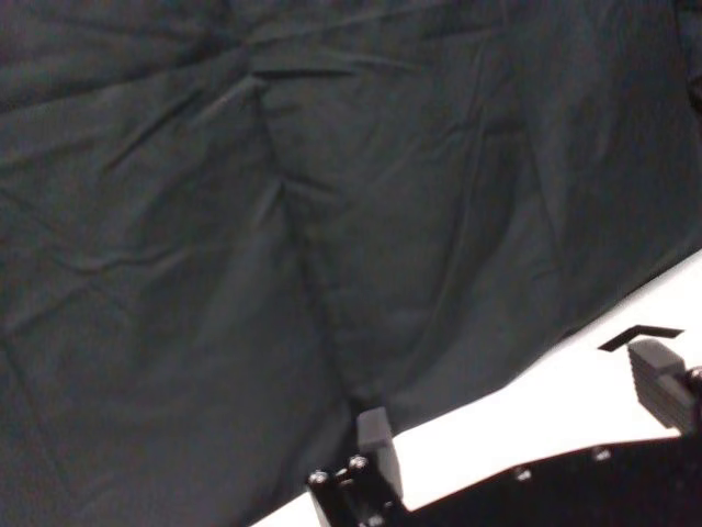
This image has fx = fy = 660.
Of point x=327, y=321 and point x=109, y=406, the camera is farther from point x=327, y=321.
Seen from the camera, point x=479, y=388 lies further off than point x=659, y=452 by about 33.3 cm.
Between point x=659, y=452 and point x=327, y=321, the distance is 30.8 cm.
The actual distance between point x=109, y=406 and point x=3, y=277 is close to 8.4 cm.
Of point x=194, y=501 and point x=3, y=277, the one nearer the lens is point x=3, y=277.
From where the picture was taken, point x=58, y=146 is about 30.9 cm away.
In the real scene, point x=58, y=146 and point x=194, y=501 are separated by 20.8 cm, point to point.
